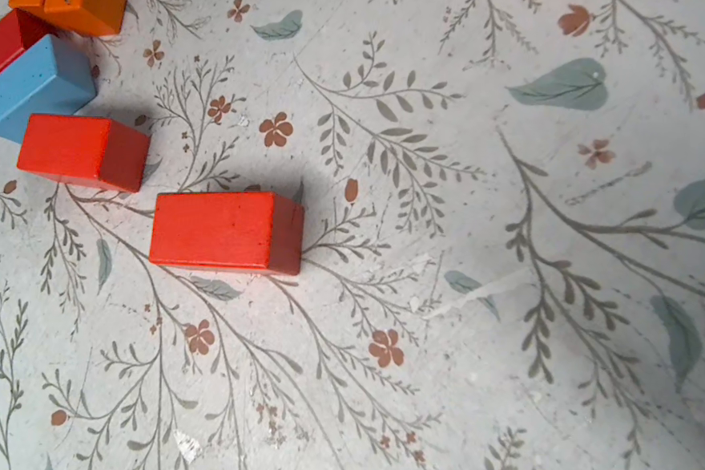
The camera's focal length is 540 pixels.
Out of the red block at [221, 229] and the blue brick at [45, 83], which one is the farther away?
blue brick
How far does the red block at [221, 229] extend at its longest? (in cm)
6.4
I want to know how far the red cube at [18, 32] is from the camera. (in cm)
30.1
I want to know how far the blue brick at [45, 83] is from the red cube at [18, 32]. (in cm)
4.0
